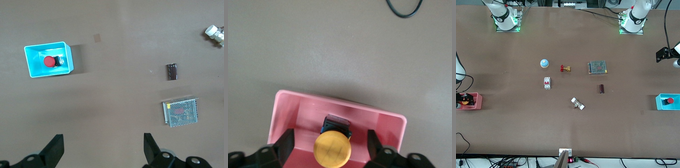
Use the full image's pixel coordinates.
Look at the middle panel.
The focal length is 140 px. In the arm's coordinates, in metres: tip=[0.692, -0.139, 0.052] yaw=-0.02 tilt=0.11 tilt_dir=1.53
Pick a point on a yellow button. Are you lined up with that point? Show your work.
Yellow button: pixel (332, 150)
Where the gripper would land: (331, 133)
Error right in the picture ≈ 0.002 m
Error up in the picture ≈ -0.008 m
Picture right, in the arm's axes = (cos(yaw), sin(yaw)) = (cos(-0.02), sin(-0.02)) = (1.000, -0.020)
Picture up, in the arm's axes = (-sin(yaw), cos(yaw)) = (0.020, 1.000)
Move = error right · picture right + error up · picture up = 0.002 · (1.000, -0.020) + (-0.008) · (0.020, 1.000) = (0.002, -0.008) m
New position = tip + move = (0.692, -0.139) + (0.002, -0.008) = (0.694, -0.147) m
Length of the move = √(0.002² + (-0.008)²) = 0.008 m
Lined up (within 0.02 m)? 0.008 < 0.02, so yes
